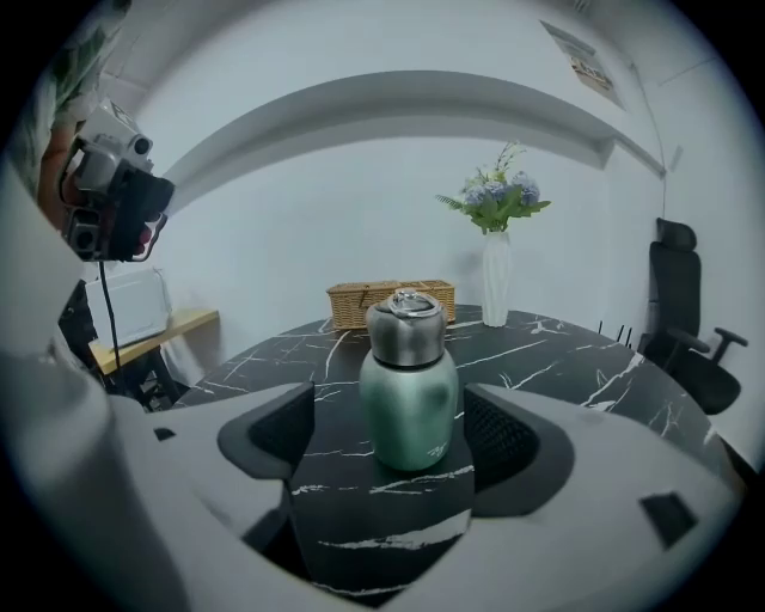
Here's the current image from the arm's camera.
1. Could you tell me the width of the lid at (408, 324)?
That'd be about 1.8 in.
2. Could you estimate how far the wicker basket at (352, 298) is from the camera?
About 16.7 in from the camera.
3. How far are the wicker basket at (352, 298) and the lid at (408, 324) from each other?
roughly 13.3 in
